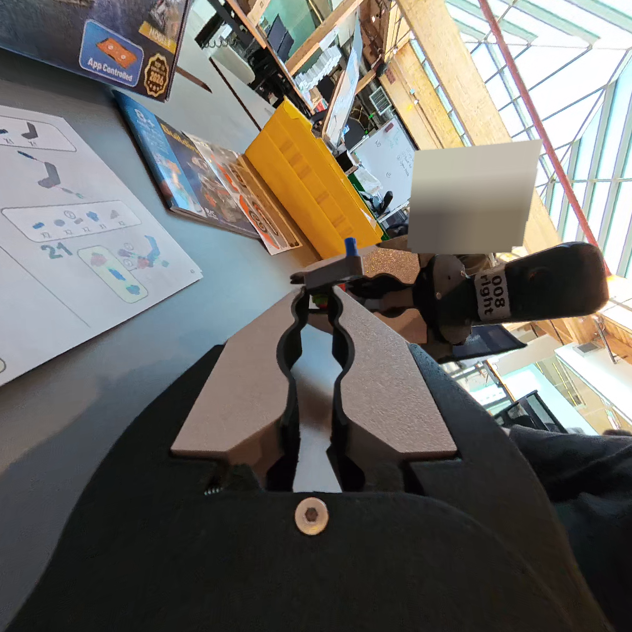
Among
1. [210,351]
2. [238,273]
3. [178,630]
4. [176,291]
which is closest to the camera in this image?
[178,630]

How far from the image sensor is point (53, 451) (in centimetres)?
10.2

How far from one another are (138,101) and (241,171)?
14.1cm

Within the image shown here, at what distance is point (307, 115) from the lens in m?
4.118

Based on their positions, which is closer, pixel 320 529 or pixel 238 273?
pixel 320 529

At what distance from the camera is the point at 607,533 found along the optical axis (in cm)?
27.1

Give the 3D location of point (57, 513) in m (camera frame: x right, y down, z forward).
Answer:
(-0.084, 0.064, 0.095)

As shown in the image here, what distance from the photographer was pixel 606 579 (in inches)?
9.79

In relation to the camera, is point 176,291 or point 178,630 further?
point 176,291

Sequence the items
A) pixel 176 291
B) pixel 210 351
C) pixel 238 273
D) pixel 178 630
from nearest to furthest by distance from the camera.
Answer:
pixel 178 630, pixel 210 351, pixel 176 291, pixel 238 273

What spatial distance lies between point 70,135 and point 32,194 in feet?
0.229

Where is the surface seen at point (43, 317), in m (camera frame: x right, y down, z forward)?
(-0.107, 0.000, 0.115)

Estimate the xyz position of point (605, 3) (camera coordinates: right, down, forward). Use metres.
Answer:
(4.611, -4.985, 4.492)

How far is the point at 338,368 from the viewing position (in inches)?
13.10

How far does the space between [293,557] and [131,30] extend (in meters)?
0.308

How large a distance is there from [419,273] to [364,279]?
0.058 metres

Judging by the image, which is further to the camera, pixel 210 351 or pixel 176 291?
pixel 176 291

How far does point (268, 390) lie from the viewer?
79 millimetres

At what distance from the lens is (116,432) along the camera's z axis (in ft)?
0.395

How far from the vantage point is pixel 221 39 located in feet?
12.745

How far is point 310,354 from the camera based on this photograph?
0.962 ft

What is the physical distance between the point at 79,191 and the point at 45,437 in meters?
0.136

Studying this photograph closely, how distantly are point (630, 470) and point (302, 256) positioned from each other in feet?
1.492
